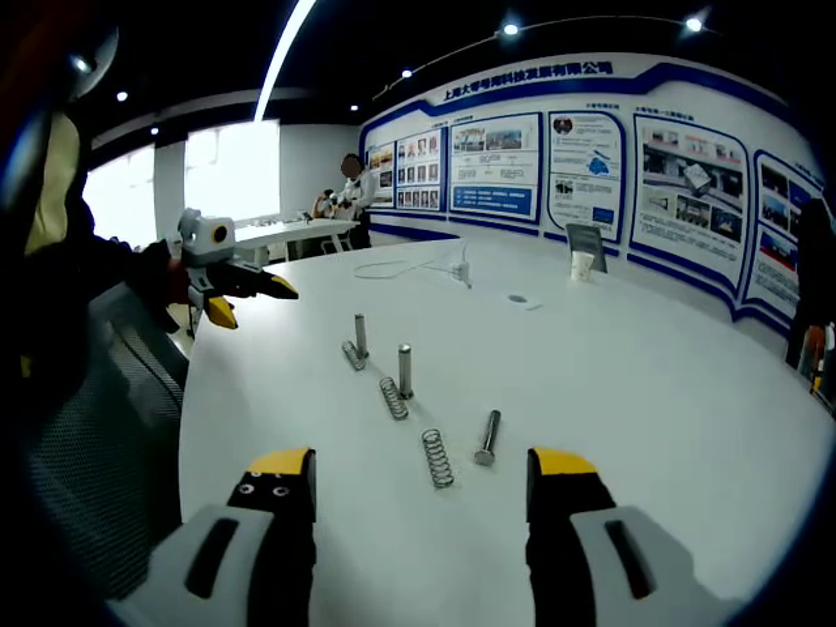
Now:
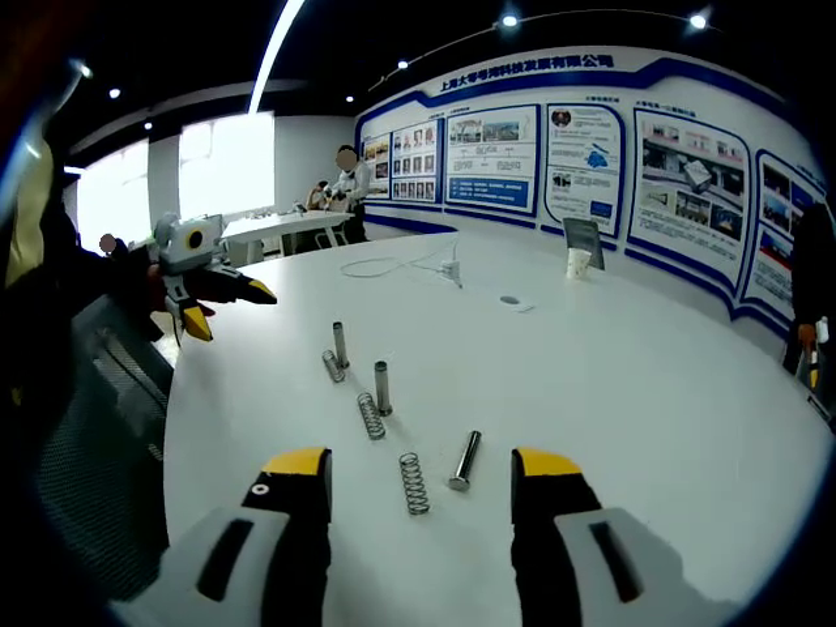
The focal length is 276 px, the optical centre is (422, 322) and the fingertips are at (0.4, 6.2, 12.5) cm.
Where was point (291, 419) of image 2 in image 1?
[313, 404]
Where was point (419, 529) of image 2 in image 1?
[442, 502]
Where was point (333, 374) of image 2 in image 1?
[354, 363]
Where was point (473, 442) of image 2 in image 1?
[493, 420]
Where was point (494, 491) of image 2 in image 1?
[515, 465]
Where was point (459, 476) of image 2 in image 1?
[484, 449]
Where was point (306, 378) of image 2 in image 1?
[325, 367]
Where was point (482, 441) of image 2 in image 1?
[502, 420]
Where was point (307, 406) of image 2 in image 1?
[328, 392]
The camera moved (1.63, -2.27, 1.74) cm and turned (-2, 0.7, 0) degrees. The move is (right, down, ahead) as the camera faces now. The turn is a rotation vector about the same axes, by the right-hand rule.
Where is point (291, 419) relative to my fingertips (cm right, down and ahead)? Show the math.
In image 1: (313, 404)
Lens distortion: too large to triangulate
Depth ≈ 23.9 cm
Right of the camera ≈ -12.9 cm
Down from the camera ≈ 9.6 cm
Offset = (right, down, depth) - fingertips = (-12.9, 9.6, 23.9) - (0.4, 6.2, 12.5) = (-13.3, 3.4, 11.4) cm
Between the fingers? no
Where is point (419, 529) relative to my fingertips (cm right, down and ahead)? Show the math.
In image 1: (442, 502)
Lens distortion: too large to triangulate
Depth ≈ 15.3 cm
Right of the camera ≈ -0.2 cm
Down from the camera ≈ 14.4 cm
Offset = (right, down, depth) - fingertips = (-0.2, 14.4, 15.3) - (0.4, 6.2, 12.5) = (-0.6, 8.2, 2.8) cm
Between the fingers? no
